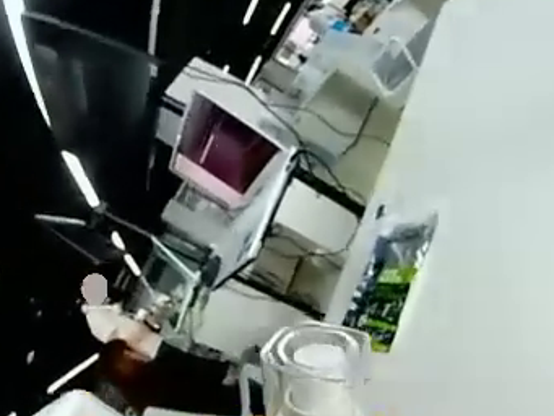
Query: Is the camera more than 0.5 m away from the packet at (389,283)? (Y/N)
Result: N
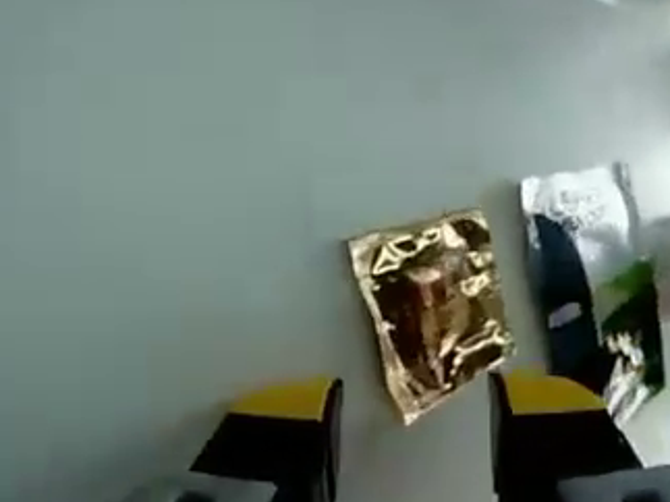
Query: Is the camera more than 0.071 m away from the white round table at (61,196)? (Y/N)
Result: Y
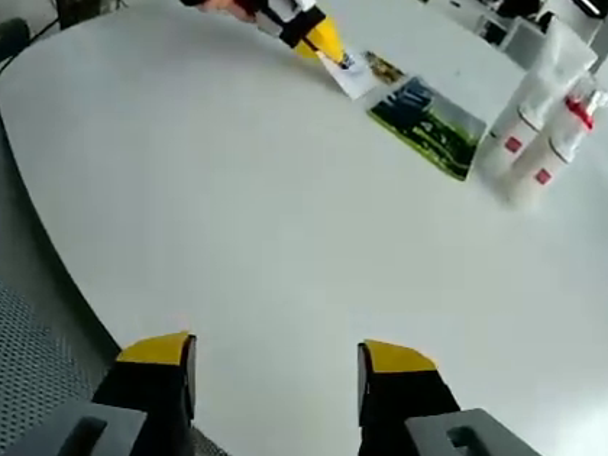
Query: Is the camera more than 0.62 m away from the flat printed card at (426,123)? (Y/N)
Result: N
